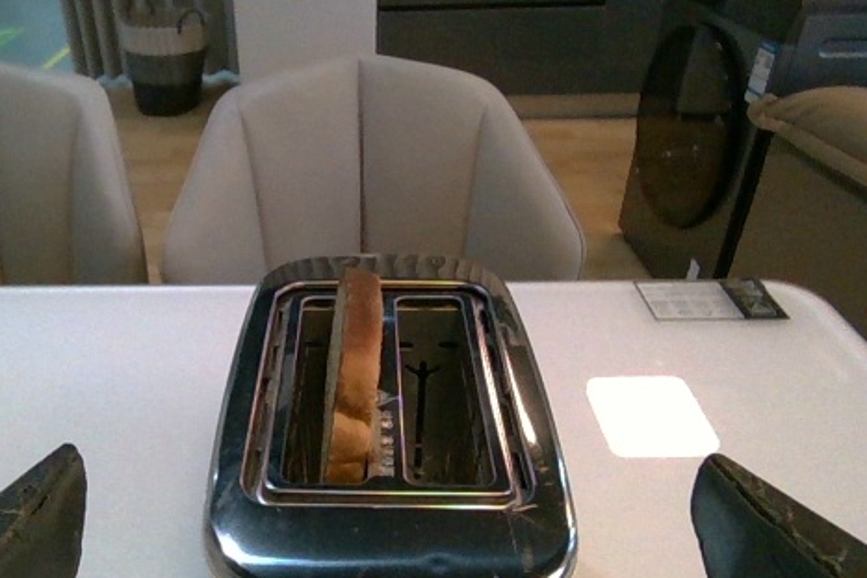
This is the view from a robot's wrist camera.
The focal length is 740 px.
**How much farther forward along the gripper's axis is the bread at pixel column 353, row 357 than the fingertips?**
Approximately 18.9 centimetres.

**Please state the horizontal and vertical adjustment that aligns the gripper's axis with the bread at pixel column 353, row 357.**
Right 0.3 centimetres, down 10.8 centimetres.

